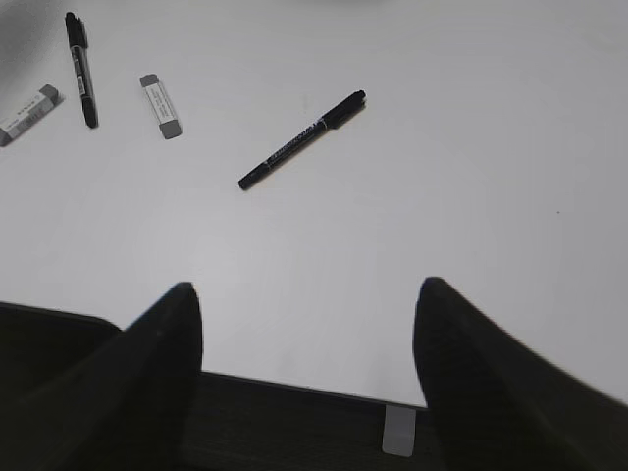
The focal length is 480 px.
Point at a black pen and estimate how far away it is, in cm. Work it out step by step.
Pixel: (332, 118)
Edge pixels: (240, 187), (365, 95)
Span in pixels = sqrt((365 - 240)^2 + (187 - 95)^2) = 155 px
Real span: about 13.5 cm
Distance from the camera = focal length * real span / span in pixels = 480 * 13.5 / 155 = 41.8 cm
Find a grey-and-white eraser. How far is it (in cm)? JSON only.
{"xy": [153, 87], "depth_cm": 41.5}
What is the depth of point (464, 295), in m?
0.341
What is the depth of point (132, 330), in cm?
9.3
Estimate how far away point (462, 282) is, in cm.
34.5
